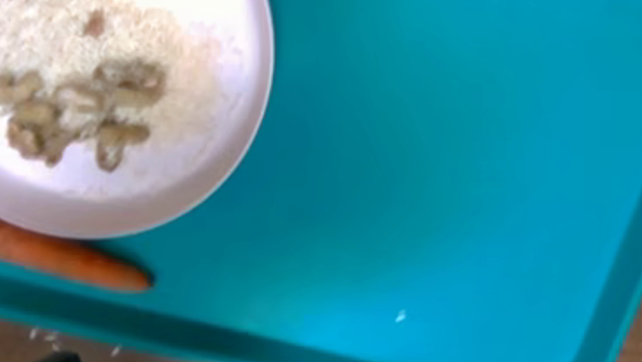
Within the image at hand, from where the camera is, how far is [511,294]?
0.317 m

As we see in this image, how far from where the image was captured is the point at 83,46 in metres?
0.274

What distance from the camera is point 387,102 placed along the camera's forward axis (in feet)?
0.964

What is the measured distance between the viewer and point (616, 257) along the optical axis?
1.015ft

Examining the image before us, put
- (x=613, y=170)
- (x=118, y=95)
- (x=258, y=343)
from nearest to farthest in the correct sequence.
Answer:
(x=118, y=95)
(x=613, y=170)
(x=258, y=343)

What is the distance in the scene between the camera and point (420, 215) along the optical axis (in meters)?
0.308

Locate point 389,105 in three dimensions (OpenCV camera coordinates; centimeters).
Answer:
(3.6, -3.9, 29.4)

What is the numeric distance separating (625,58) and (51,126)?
0.290m

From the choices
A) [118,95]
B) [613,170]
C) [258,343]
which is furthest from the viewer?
[258,343]

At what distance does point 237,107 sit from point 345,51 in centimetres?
6.1

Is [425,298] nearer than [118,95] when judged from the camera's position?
No

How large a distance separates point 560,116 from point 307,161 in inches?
5.37

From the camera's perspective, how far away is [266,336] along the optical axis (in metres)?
0.326

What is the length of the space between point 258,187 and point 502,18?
0.505ft

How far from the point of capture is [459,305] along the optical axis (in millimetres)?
319

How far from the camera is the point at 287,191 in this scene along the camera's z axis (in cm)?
30.6

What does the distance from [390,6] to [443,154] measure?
8.1cm

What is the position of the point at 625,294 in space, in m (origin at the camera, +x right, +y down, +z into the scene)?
(0.171, 0.064, 0.305)

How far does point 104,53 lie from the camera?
0.904ft

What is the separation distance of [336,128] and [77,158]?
13.3 cm

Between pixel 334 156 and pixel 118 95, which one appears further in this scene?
pixel 334 156

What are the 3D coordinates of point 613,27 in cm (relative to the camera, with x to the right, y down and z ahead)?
(15.1, -7.9, 28.1)

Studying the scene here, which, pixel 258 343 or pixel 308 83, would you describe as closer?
pixel 308 83
